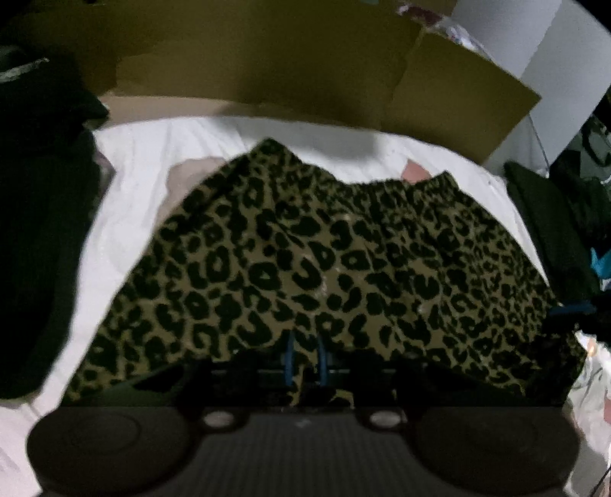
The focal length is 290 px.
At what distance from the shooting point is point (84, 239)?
0.686 ft

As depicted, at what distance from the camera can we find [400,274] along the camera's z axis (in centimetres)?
25.3

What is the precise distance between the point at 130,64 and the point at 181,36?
120 millimetres

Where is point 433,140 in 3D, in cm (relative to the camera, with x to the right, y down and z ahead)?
(22.3, -21.5, 43.1)

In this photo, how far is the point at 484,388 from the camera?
0.066 m

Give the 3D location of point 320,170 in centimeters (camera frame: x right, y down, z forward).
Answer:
(1.5, -9.8, 28.9)

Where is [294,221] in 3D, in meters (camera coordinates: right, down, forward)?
(-0.010, -0.038, 0.259)

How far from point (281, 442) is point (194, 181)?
27.5 cm

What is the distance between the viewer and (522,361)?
240mm

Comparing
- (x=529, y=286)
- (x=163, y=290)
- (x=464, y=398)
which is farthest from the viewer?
(x=529, y=286)

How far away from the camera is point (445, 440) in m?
0.048

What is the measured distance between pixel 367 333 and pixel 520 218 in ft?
1.183

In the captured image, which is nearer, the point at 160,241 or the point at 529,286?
the point at 160,241

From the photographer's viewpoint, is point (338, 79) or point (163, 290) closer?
point (163, 290)

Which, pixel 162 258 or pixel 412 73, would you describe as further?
pixel 412 73

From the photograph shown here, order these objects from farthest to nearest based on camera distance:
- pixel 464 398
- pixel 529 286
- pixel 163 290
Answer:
pixel 529 286 > pixel 163 290 > pixel 464 398

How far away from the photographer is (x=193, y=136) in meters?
0.310

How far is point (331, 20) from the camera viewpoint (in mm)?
282

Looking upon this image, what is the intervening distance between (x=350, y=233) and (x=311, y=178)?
77mm

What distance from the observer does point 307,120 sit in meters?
0.405

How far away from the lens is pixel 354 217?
0.263 m

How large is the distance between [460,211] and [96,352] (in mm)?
414

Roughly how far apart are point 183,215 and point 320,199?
5.20 inches
